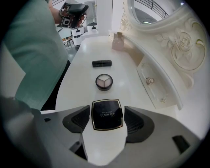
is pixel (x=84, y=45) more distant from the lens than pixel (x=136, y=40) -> yes
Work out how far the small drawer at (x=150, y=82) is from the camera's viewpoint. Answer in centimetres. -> around 10.7 centimeters
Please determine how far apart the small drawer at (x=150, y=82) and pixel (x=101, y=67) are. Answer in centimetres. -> around 17.4 centimeters
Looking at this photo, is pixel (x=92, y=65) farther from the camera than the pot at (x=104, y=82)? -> yes
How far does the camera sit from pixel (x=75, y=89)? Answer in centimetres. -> around 14.1 centimeters
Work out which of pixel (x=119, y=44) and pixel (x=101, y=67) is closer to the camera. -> pixel (x=101, y=67)
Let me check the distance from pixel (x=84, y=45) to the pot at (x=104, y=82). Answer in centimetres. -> around 40.4 centimeters
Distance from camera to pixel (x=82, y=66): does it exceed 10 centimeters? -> yes
